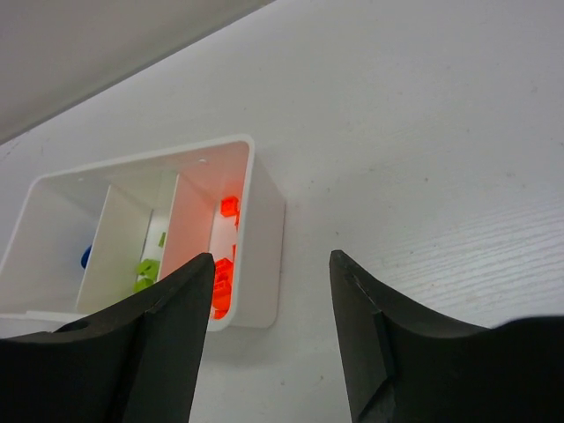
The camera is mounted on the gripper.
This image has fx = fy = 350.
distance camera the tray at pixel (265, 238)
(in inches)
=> Approx. 10.8 inches
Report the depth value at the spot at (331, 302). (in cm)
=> Approx. 28.4 centimeters
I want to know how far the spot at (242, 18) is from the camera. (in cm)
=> Approx. 47.5 centimeters
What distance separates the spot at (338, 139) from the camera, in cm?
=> Approx. 34.0 centimeters
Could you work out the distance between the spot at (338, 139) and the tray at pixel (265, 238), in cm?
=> Approx. 13.2 centimeters
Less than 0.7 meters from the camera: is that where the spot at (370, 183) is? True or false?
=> True
